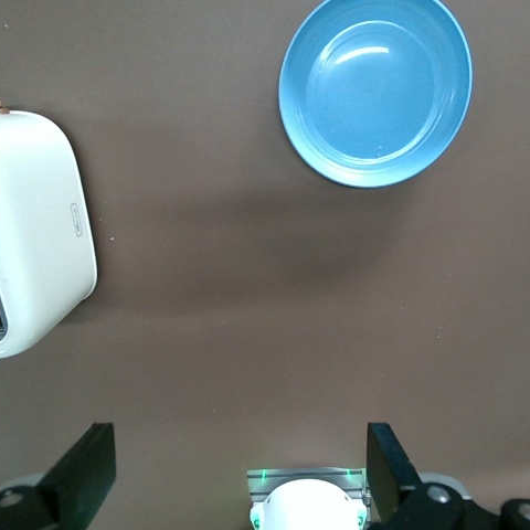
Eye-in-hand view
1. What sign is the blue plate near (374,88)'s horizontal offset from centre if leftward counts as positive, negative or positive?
Negative.
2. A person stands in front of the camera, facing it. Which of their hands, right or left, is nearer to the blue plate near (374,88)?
Left.
